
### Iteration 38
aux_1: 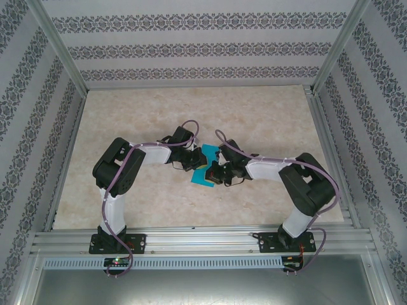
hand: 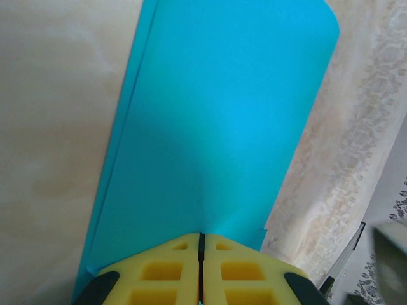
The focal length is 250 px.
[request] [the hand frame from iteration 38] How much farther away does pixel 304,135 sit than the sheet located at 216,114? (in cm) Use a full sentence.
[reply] The depth of pixel 304,135 exceeds that of the sheet located at 216,114 by 5.8 cm.

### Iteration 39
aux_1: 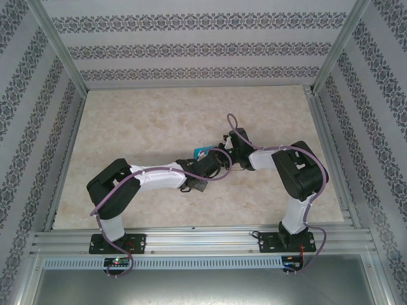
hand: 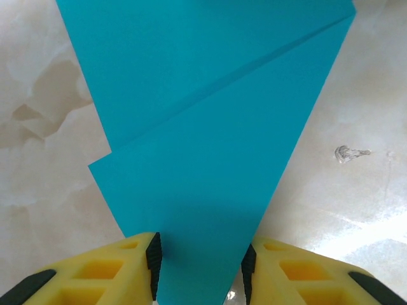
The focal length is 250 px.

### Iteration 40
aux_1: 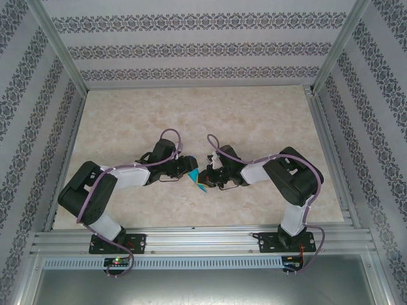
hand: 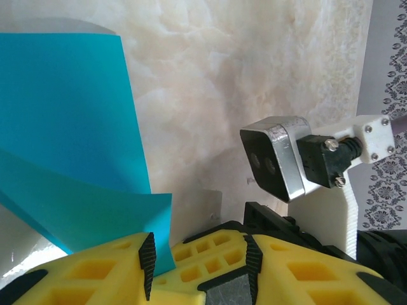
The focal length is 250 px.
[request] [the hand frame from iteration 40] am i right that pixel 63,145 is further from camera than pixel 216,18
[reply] nope
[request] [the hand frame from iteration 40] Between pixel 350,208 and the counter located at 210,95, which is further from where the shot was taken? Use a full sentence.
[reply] Of the pair the counter located at 210,95 and pixel 350,208, the one farther out is the counter located at 210,95.
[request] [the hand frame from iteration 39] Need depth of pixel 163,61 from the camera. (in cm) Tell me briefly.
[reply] Pixel 163,61 lies at roughly 10.3 cm from the camera.
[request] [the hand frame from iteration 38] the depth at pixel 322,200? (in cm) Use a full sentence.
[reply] Relative to the camera, pixel 322,200 sits at a depth of 21.5 cm.
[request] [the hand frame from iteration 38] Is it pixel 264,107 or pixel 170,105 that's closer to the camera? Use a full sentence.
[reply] From the camera's viewpoint, the closer of pixel 264,107 and pixel 170,105 is pixel 170,105.
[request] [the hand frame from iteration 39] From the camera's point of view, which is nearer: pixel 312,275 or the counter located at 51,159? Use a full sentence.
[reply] Of the counter located at 51,159 and pixel 312,275, the one nearer the lens is pixel 312,275.
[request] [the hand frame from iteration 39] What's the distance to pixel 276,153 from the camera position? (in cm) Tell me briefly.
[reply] The depth of pixel 276,153 is 9.0 cm.
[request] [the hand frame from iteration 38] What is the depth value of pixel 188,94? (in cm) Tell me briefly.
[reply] Along the camera's viewing axis, pixel 188,94 is 6.7 cm out.
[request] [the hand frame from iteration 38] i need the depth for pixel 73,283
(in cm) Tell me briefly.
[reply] The camera is separated from pixel 73,283 by 6.2 cm.
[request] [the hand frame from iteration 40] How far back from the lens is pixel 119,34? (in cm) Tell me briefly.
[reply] Pixel 119,34 appears at a camera distance of 10.7 cm.
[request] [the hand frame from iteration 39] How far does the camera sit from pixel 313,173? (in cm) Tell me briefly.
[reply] The image puts pixel 313,173 at a depth of 9.8 cm.
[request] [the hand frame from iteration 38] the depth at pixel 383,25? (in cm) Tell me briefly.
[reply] Measured from the camera, pixel 383,25 is 16.9 cm away.
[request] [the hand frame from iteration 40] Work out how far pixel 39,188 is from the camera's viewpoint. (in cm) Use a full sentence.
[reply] Relative to the camera, pixel 39,188 sits at a depth of 9.0 cm.
